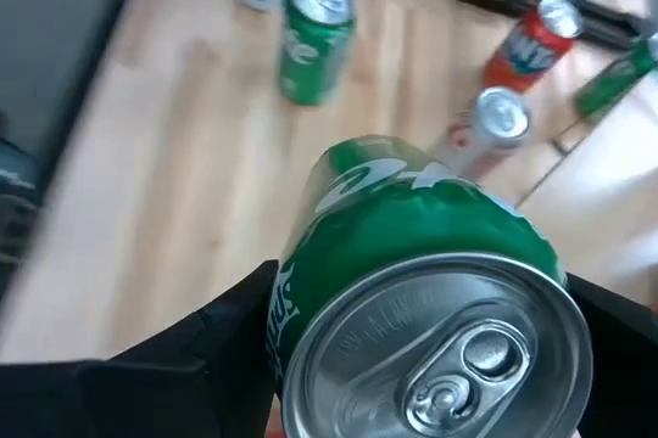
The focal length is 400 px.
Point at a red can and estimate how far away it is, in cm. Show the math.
Location: (537, 43)
Opposite edges: (513, 29), (550, 68)
Size in pixels = sqrt((550 - 513)^2 + (68 - 29)^2) = 54 px
Actual size ≈ 6.1 cm
Depth = focal length * actual size / size in pixels = 400 * 6.1 / 54 = 45.2 cm
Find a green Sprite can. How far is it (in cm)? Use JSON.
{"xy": [429, 338], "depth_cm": 6.4}
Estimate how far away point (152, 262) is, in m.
0.339
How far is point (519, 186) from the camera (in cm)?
48.8
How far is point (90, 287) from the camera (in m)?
0.319
